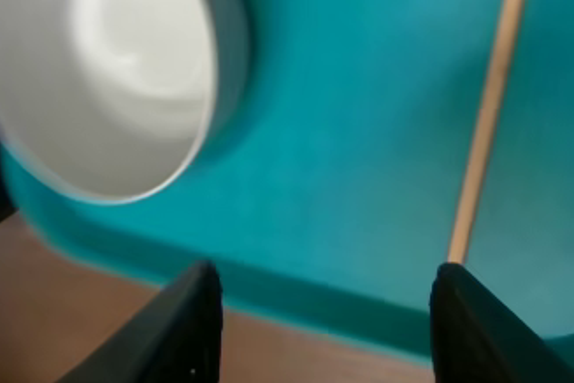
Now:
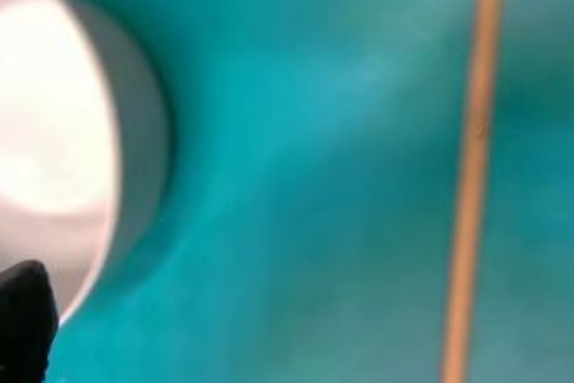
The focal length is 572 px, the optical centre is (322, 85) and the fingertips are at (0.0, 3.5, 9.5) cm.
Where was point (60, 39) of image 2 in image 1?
out of view
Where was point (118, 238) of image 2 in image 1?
[215, 123]
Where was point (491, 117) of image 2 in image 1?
[512, 58]
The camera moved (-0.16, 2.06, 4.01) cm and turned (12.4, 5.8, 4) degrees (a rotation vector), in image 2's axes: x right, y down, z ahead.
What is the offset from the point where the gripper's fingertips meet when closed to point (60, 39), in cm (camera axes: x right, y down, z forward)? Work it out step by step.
In image 1: out of view, so can't triangulate
Estimated depth ≈ 19.5 cm
Right of the camera = (x − centre x) × depth / focal length = (60 − 322) × 19.5 / 572 = -8.9 cm
Down from the camera = (y − centre y) × depth / focal length = (39 − 85) × 19.5 / 572 = -1.6 cm
From the fingertips = (right, down, depth) − fingertips = (-8.9, -1.6, 19.5) − (0.0, 3.5, 9.5) = (-8.9, -5.1, 10.0) cm
If I closed now, would that point be between the fingertips? no
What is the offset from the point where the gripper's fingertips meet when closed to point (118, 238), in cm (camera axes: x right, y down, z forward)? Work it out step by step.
In image 1: (215, 123)
Lens distortion: small
Without the rotation = (215, 123) rotated by (-12.4, -5.8, -4) degrees = (155, 264)
Disparity in x = 155 − 118 = 37 px
Pixels from centre = 155 − 322 = -167 px
Depth = (focal length × move right − pixels from centre × move ahead) / disparity = (572 × (-0.16) − (-167) × 4.01) / 37 = (-91.52 − (-669.67)) / 37 = 578.15 / 37 = 15.6 cm
Right of the camera = (x − centre x) × depth / focal length = (118 − 322) × 15.6 / 572 = -5.6 cm
Down from the camera = (y − centre y) × depth / focal length = (238 − 85) × 15.6 / 572 = 4.2 cm
From the fingertips = (right, down, depth) − fingertips = (-5.6, 4.2, 15.6) − (0.0, 3.5, 9.5) = (-5.6, 0.7, 6.1) cm
If I closed now, would that point be between the fingertips? no
